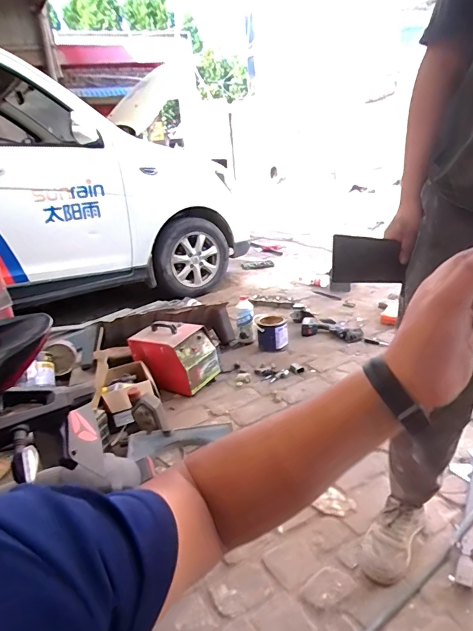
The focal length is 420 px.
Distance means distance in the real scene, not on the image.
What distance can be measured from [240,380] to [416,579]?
1102 mm

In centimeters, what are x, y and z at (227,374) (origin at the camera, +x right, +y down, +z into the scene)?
(-4.2, 28.4, 201.3)

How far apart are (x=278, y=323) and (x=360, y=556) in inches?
50.62

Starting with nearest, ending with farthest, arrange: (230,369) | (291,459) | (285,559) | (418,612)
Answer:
(291,459) → (418,612) → (285,559) → (230,369)

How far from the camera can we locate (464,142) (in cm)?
66.4

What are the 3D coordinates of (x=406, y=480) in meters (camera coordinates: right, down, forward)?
(0.427, 0.414, 1.058)

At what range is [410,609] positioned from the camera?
3.118ft

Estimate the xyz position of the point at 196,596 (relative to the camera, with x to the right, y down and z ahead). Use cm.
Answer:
(-9.8, 68.0, 101.9)

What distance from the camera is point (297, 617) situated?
0.956m

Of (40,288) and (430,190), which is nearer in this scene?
(430,190)

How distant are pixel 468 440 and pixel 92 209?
7.976ft

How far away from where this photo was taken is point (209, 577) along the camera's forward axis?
1063 mm

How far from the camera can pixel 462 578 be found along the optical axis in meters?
0.974

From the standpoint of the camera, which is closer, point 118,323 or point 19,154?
point 118,323

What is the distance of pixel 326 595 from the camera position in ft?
3.257

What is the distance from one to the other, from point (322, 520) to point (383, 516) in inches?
7.41

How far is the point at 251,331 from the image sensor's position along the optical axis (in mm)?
2341

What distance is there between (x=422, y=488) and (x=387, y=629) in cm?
31.2

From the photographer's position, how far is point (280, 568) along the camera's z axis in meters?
1.067

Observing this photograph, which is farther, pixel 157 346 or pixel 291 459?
pixel 157 346

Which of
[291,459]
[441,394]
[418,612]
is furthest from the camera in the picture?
[418,612]

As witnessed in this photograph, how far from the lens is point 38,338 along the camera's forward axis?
26.19 inches

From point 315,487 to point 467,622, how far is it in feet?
2.742
